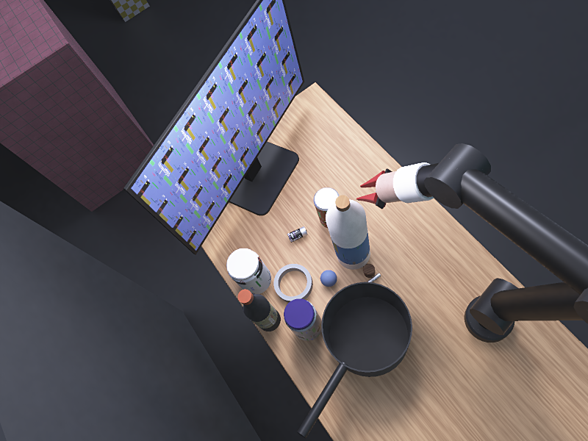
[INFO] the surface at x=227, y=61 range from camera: 106.1 cm.
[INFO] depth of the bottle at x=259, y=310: 109.2 cm.
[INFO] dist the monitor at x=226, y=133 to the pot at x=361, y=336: 59.0 cm.
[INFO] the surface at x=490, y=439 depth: 104.9 cm.
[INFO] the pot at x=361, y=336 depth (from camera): 118.1 cm.
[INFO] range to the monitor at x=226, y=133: 117.0 cm.
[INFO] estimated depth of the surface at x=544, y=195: 207.7 cm.
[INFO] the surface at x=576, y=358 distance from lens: 108.1 cm.
